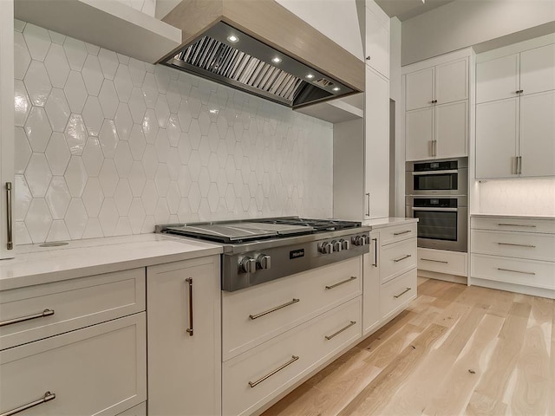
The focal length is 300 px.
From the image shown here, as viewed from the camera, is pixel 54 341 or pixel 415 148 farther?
pixel 415 148

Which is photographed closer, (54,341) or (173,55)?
(54,341)

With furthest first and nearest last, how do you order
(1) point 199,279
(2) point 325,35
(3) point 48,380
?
(2) point 325,35
(1) point 199,279
(3) point 48,380

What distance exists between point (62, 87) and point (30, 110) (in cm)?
17

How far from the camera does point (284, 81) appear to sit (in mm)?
2170

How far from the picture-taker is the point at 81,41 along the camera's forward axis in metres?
1.40

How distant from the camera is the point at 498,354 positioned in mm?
2066

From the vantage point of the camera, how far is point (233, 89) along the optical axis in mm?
2031

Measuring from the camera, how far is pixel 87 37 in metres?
1.37

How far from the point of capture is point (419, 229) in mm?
4070

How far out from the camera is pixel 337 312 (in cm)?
185

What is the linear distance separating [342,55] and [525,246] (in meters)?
3.04

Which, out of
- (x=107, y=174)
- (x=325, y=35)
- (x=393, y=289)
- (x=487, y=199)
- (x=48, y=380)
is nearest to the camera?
(x=48, y=380)

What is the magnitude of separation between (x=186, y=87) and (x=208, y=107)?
0.17 metres

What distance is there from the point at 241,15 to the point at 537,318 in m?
3.37

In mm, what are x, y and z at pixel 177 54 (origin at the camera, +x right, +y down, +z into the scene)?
(-517, -794, 1547)

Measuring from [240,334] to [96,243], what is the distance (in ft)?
2.38

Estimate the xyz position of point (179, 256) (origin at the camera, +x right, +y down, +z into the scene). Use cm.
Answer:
(-35, 17, 105)

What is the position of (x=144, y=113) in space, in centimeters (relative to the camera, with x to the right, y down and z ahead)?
(-71, -50, 161)

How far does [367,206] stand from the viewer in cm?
270

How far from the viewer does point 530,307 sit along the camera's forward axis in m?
2.96

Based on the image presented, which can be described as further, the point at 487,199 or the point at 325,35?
the point at 487,199

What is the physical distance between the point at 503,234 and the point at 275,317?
332cm
